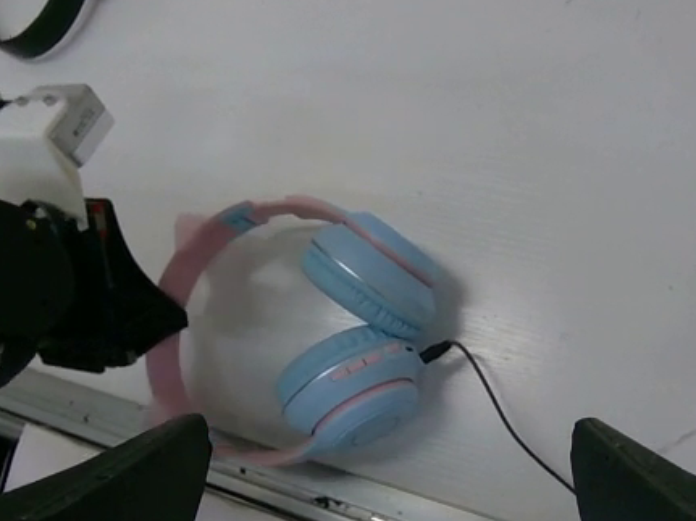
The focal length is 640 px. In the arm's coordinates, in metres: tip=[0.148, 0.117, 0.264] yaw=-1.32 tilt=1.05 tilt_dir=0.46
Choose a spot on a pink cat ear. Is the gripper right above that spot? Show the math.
Pink cat ear: at (188, 223)
Going straight down, the gripper lands at: (543, 437)
Offset right in the picture ≈ -0.265 m
Offset up in the picture ≈ 0.162 m
Picture right, in the arm's axes = (cos(yaw), sin(yaw)) = (cos(-1.32), sin(-1.32)) = (0.248, -0.969)
Picture up, in the arm's axes = (-sin(yaw), cos(yaw)) = (0.969, 0.248)
Move = offset right * picture right + offset up * picture up = -0.265 * (0.248, -0.969) + 0.162 * (0.969, 0.248) = (0.091, 0.297) m
New position = tip + move = (0.148, 0.117) + (0.091, 0.297) = (0.239, 0.414) m
Distance to move = sqrt(0.091^2 + 0.297^2) = 0.311 m
Lined up (within 0.02 m)? 0.311 >= 0.02, so no
